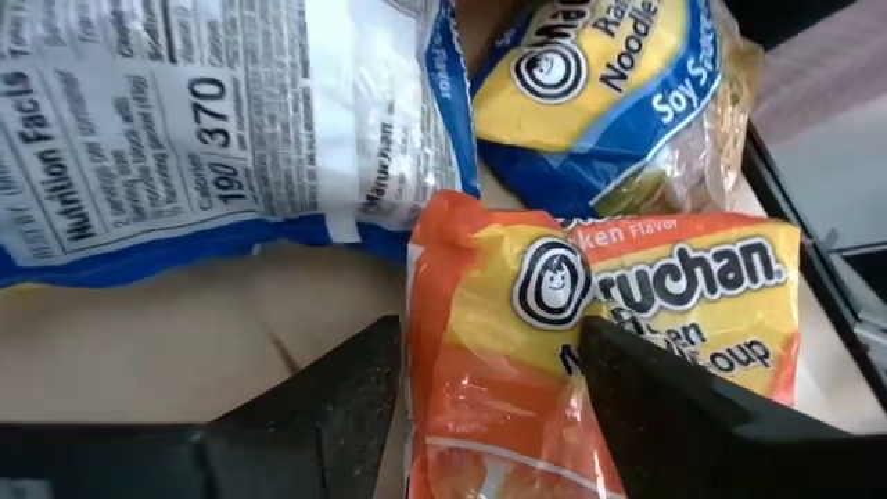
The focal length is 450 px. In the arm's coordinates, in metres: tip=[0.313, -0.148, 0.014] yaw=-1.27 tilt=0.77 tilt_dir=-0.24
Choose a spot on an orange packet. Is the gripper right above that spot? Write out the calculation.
Orange packet: pixel (506, 381)
Where the gripper would land: (488, 332)
Error right in the image ≈ 0.002 m
Error up in the image ≈ -0.012 m
Image right, in the arm's axes = (cos(yaw), sin(yaw)) = (cos(-1.27), sin(-1.27)) = (0.296, -0.955)
Image up, in the arm's axes = (-sin(yaw), cos(yaw)) = (0.955, 0.296)
Move = error right × image right + error up × image up = 0.002 × (0.296, -0.955) + (-0.012) × (0.955, 0.296) = (-0.011, -0.005) m
Goal = tip + move = (0.313, -0.148) + (-0.011, -0.005) = (0.302, -0.153) m
Length of the move = √((-0.011)² + (-0.005)²) = 0.012 m
Lined up (within 0.02 m)? 0.012 < 0.02, so yes
